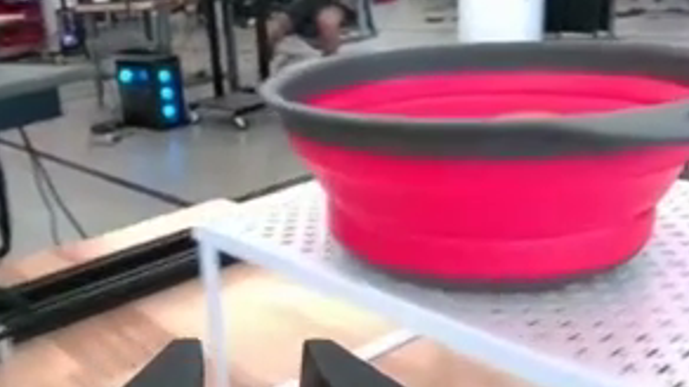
Could you estimate how far the spot at [640, 333] is from the camera (cm)? 30.3 centimetres
Identify whichever of the spot at [95, 312] and the spot at [567, 93] lies farther from the camera. the spot at [95, 312]
Tell which is farther away: the spot at [395, 237] or the spot at [583, 364]. the spot at [395, 237]
From where this photo was taken, how far away is the spot at [458, 246] (cm)? 32.0 centimetres
Depth of the spot at [15, 333] from the viewer (cm)? 58.4 centimetres
